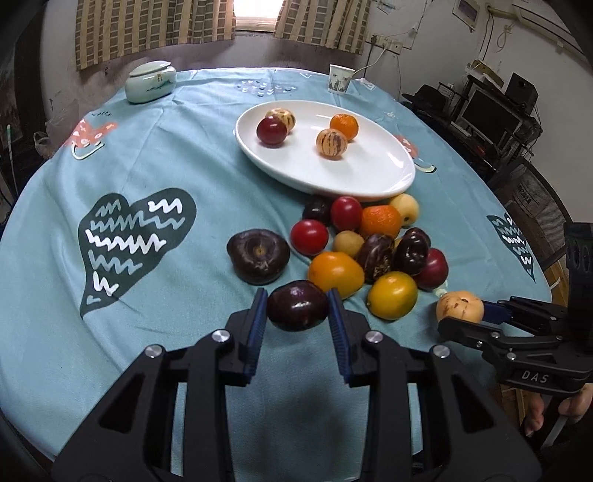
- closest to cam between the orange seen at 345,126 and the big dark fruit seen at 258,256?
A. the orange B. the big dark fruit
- B
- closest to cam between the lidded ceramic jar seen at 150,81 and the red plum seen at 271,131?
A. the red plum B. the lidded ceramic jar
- A
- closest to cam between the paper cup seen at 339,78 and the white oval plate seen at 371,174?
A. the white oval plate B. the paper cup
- A
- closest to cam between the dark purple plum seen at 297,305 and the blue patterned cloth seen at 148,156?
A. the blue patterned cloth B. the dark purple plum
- B
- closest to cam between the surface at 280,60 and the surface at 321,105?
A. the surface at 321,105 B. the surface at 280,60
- A
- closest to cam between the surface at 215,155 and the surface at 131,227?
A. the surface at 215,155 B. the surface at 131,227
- B
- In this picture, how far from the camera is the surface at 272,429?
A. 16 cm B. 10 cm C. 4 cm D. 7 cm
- B
